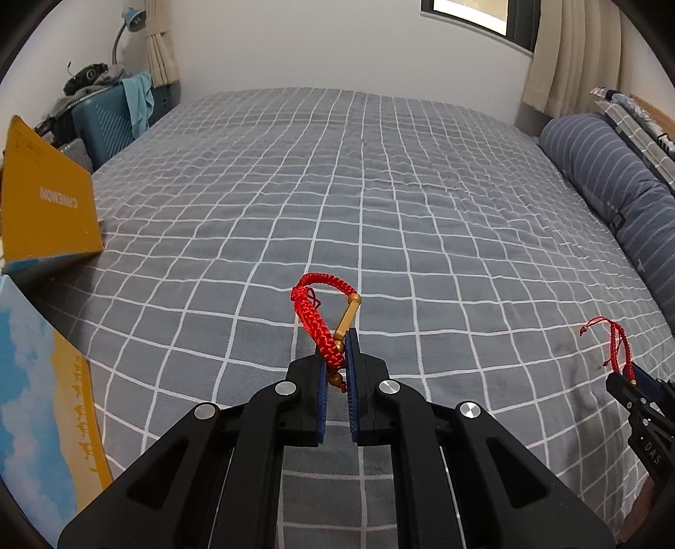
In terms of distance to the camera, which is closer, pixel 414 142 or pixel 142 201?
pixel 142 201

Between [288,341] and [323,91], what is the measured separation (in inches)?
35.55

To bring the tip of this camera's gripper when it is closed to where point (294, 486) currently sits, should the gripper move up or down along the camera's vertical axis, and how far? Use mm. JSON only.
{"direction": "down", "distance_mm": 88}

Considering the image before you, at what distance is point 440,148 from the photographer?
0.549m

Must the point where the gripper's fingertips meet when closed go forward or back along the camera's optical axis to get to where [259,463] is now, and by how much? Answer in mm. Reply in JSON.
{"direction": "back", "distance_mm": 86}

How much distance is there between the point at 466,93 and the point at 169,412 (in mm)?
1179

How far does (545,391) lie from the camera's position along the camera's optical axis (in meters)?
0.151

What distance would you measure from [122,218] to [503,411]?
519mm

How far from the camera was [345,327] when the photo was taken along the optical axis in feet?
0.418

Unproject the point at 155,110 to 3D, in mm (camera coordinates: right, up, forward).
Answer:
(-698, 647, 664)

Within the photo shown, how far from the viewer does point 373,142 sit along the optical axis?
1.745 feet

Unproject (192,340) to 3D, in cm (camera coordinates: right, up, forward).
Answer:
(-11.3, -4.9, 17.7)

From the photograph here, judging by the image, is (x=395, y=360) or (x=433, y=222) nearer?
(x=395, y=360)

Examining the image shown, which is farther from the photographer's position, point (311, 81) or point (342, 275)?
point (311, 81)

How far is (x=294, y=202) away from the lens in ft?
1.091

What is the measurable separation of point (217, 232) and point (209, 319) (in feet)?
0.419

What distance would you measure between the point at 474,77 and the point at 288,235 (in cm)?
100.9

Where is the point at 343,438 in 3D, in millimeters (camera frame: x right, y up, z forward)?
(5, -100, 139)

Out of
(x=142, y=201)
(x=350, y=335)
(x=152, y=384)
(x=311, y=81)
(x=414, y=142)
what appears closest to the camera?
(x=350, y=335)

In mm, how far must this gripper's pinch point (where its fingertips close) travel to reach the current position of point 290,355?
60

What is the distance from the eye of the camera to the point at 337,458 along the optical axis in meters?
0.130

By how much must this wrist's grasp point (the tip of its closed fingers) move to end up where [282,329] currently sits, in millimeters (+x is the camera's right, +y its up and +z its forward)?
(-40, -5, 62)

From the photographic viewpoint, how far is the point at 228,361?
16.9 cm

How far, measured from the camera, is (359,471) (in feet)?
0.409

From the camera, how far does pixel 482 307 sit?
22.1 cm

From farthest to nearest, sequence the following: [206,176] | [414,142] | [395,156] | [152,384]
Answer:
[414,142] > [395,156] > [206,176] > [152,384]

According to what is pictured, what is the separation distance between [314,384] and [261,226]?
0.243 metres
